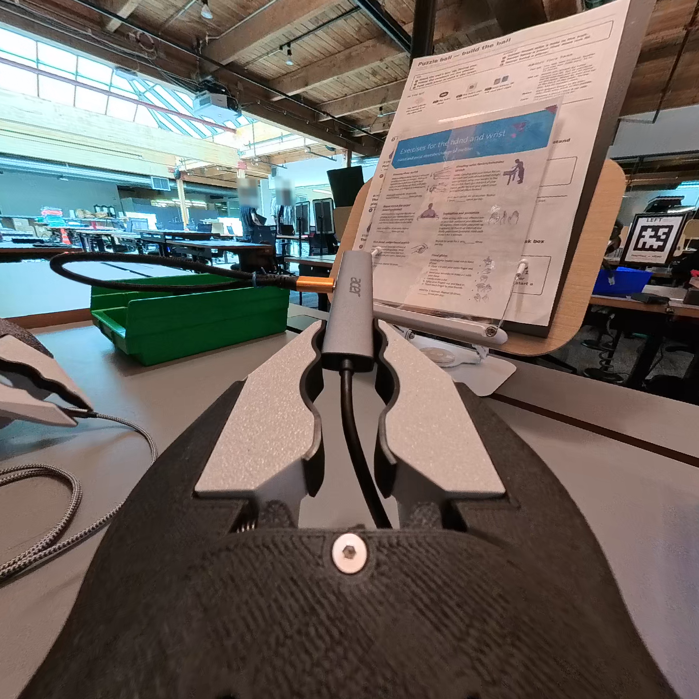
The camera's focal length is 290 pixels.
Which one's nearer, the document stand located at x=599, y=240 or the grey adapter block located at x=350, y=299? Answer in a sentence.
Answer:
Of the document stand located at x=599, y=240 and the grey adapter block located at x=350, y=299, the lower depth value goes to the grey adapter block.
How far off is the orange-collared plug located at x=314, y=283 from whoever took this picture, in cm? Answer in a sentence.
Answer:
The orange-collared plug located at x=314, y=283 lies at roughly 16.7 cm from the camera.
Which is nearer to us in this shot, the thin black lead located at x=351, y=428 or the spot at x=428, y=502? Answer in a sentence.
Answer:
Of the two, the thin black lead located at x=351, y=428 and the spot at x=428, y=502, the one nearest the camera is the spot at x=428, y=502.
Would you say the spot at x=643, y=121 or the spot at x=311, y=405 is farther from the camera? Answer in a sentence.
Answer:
Between the spot at x=311, y=405 and the spot at x=643, y=121, the one that lies farther from the camera is the spot at x=643, y=121.
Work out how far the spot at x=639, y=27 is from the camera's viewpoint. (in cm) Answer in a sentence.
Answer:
Measured from the camera, the spot at x=639, y=27 is 34.2 cm away.
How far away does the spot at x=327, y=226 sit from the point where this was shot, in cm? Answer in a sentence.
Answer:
Measured from the camera, the spot at x=327, y=226 is 289.7 cm away.
